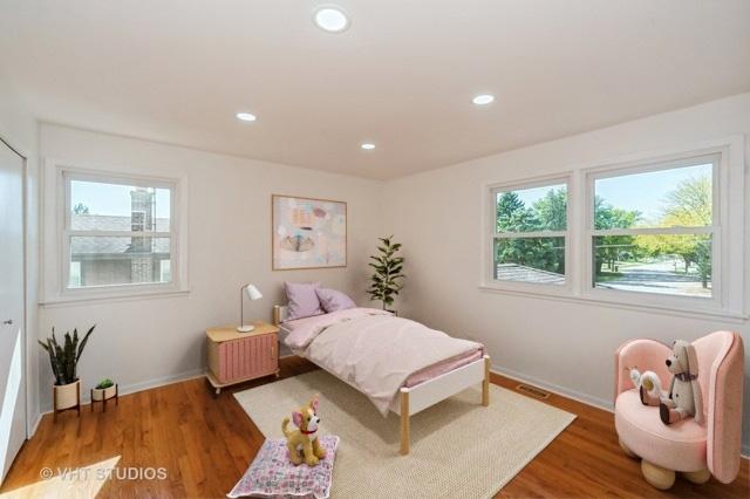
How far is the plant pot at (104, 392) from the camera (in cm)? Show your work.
Edges: (90, 396), (118, 391)
True size ≈ 23.2 cm
Size in pixels = √((118 - 90)² + (396 - 391)²) = 28 px
Focal length ≈ 320 px
Depth = focal length · true size / size in pixels = 320 · 23.2 / 28 = 265.1 cm
